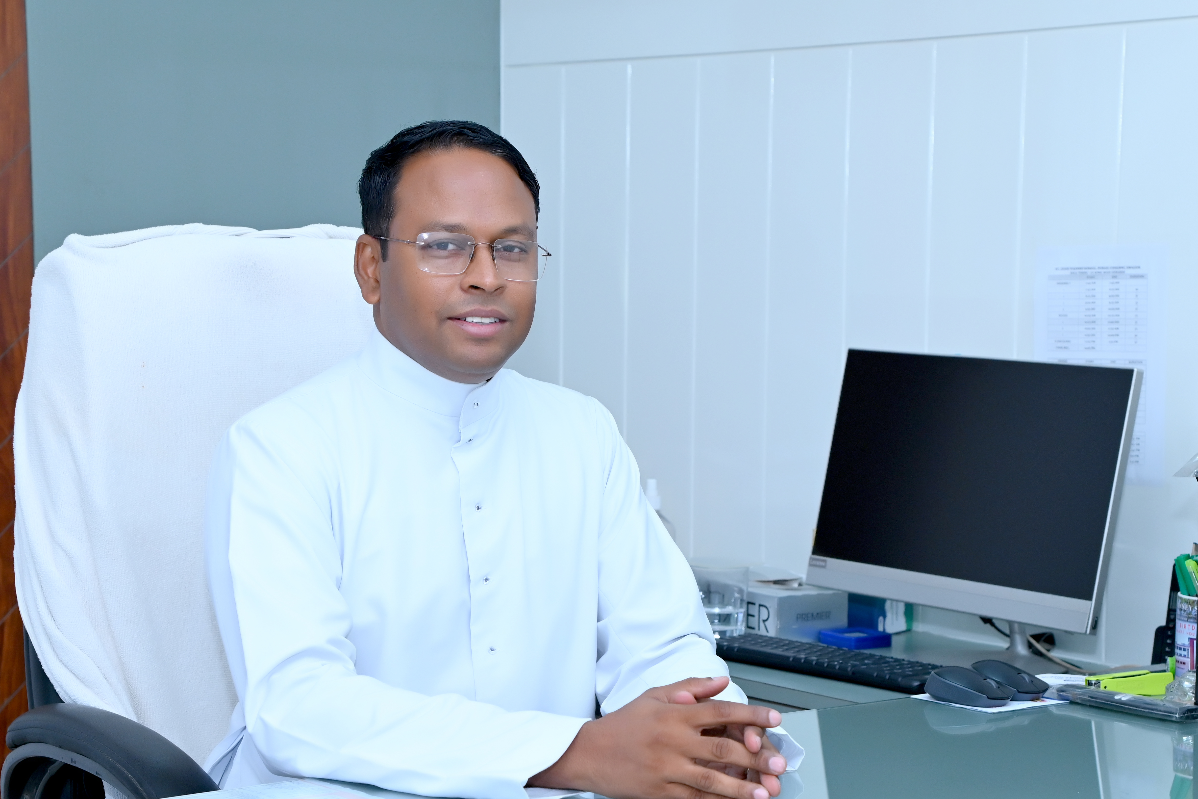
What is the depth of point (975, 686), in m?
3.026
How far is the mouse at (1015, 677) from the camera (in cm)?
308.4
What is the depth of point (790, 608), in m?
3.909
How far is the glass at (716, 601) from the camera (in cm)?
385.4
